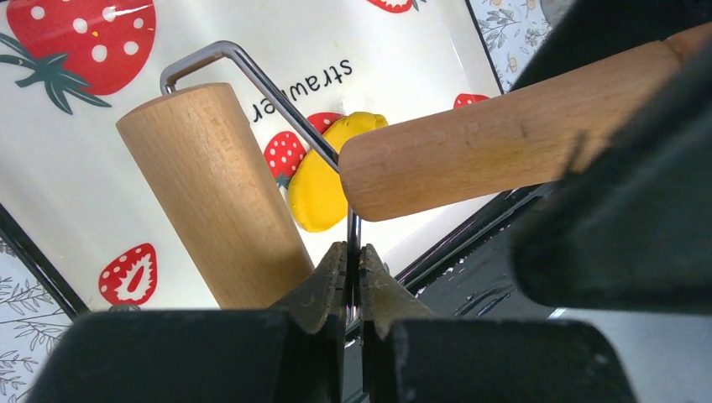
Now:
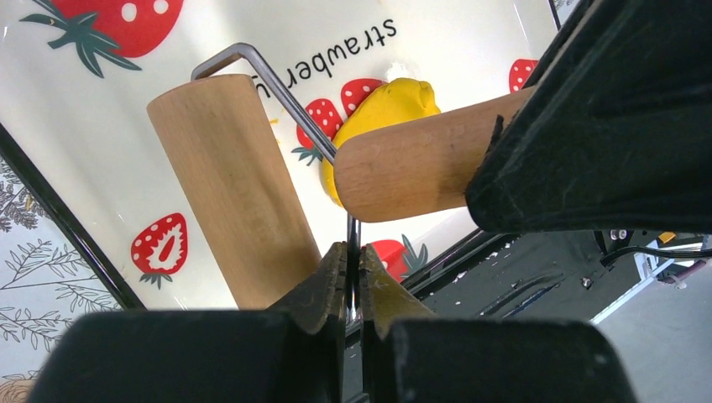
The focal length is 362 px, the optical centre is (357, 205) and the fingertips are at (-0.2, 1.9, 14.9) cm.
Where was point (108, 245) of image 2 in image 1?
[74, 278]
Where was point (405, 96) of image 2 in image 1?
[363, 127]
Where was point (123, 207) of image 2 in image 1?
[91, 240]
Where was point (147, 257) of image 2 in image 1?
[115, 288]
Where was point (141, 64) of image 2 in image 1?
[111, 101]
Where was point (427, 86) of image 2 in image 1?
[382, 119]
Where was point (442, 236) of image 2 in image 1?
[402, 254]
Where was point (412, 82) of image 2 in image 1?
[368, 115]
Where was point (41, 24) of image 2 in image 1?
[9, 64]
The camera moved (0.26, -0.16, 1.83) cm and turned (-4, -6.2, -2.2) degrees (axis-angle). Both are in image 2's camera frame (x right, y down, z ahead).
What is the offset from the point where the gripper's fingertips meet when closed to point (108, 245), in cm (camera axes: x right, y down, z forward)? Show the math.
In image 1: (74, 278)
Lens distortion: small
Corrected for the turn = (74, 278) rotated by (4, 6.2, 2.2) degrees = (133, 238)
Disparity in x = 133 − 108 = 25 px
Pixels from centre = 133 − 357 = -224 px
Depth = (focal length × move right − pixels from centre × move ahead) ÷ disparity = (362 × 0.26 − (-224) × 1.83) ÷ 25 = (94.12 − (-409.92)) ÷ 25 = 504.04 ÷ 25 = 20.2 cm
Right of the camera ≈ -14.1 cm
Down from the camera ≈ 2.3 cm
From the fingertips = (right, down, depth) − fingertips = (-14.1, 2.3, 20.2) − (-0.2, 1.9, 14.9) = (-13.9, 0.4, 5.3) cm
Would the fingertips close on that exact spot? no
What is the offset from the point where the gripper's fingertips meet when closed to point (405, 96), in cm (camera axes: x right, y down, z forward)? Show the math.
In image 1: (363, 127)
Lens distortion: small
Corrected for the turn = (363, 127) rotated by (4, 6.2, 2.2) degrees = (406, 100)
Disparity in y = 100 − 96 = 4 px, too small to triangulate
Depth ≈ 23.8 cm
Right of the camera = (x − centre x) × depth ÷ focal length = (405 − 357) × 23.8 ÷ 362 = 3.2 cm
Down from the camera = (y − centre y) × depth ÷ focal length = (96 − 205) × 23.8 ÷ 362 = -7.2 cm
From the fingertips = (right, down, depth) − fingertips = (3.2, -7.2, 23.8) − (-0.2, 1.9, 14.9) = (3.4, -9.1, 8.9) cm
Would the fingertips close on that exact spot? no
